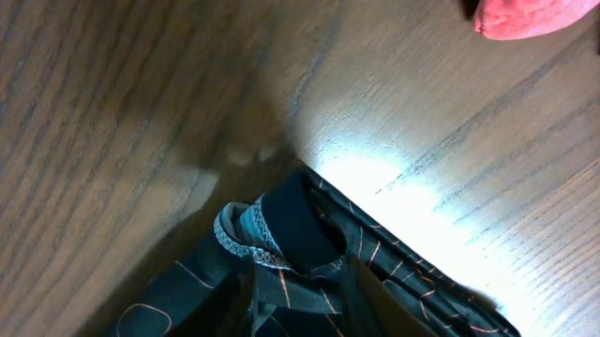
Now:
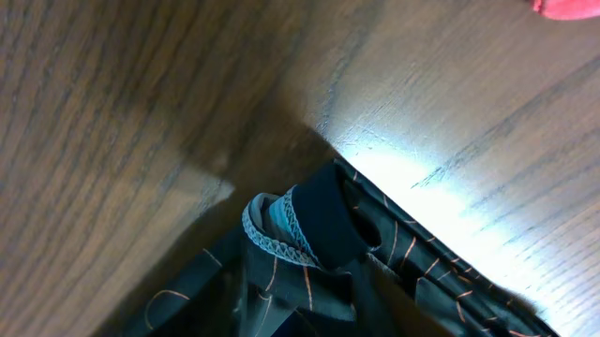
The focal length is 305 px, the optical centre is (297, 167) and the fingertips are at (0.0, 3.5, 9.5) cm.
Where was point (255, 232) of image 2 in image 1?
[231, 243]
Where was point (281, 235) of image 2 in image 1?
[251, 242]
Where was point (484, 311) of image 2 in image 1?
[446, 308]
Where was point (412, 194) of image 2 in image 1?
[379, 198]
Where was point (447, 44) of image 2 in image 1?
[402, 60]
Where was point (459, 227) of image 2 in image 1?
[424, 229]
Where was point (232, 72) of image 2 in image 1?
[198, 86]
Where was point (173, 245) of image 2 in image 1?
[147, 255]
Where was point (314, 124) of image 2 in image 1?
[280, 135]
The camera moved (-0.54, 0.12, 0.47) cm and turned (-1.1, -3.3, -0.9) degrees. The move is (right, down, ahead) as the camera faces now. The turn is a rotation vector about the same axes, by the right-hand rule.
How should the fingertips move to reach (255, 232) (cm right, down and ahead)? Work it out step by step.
Same point in image 1: (231, 243)
Lens distortion: small
Corrected for the turn = (231, 243) rotated by (1.1, 3.3, 0.9) degrees = (248, 235)
Shift in x = 248 - 255 = -7 px, too small to triangulate
Depth by eye ≈ 10.4 cm
Right of the camera = (x - centre x) · depth / focal length = (255 - 297) · 10.4 / 305 = -1.4 cm
Down from the camera = (y - centre y) · depth / focal length = (232 - 167) · 10.4 / 305 = 2.2 cm
Offset = (right, down, depth) - fingertips = (-1.4, 2.2, 10.4) - (0.0, 3.5, 9.5) = (-1.4, -1.3, 0.9) cm
Between the fingers? maybe
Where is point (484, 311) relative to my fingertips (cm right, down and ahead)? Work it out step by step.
Same point in image 1: (446, 308)
Lens distortion: small
Corrected for the turn = (446, 308) rotated by (1.1, 3.3, 0.9) degrees = (465, 308)
Shift in x = 465 - 484 = -19 px
Pixels from centre = 465 - 297 = 168 px
Depth = (focal length · move right - pixels from centre · move ahead) / shift = (305 · (-0.54) - 168 · 0.47) / (-19) = (-164.7 - 78.96) / (-19) = -243.66 / (-19) = 12.8 cm
Right of the camera = (x - centre x) · depth / focal length = (484 - 297) · 12.8 / 305 = 7.8 cm
Down from the camera = (y - centre y) · depth / focal length = (311 - 167) · 12.8 / 305 = 6.0 cm
Offset = (right, down, depth) - fingertips = (7.8, 6.0, 12.8) - (0.0, 3.5, 9.5) = (7.8, 2.5, 3.3) cm
Between the fingers? no
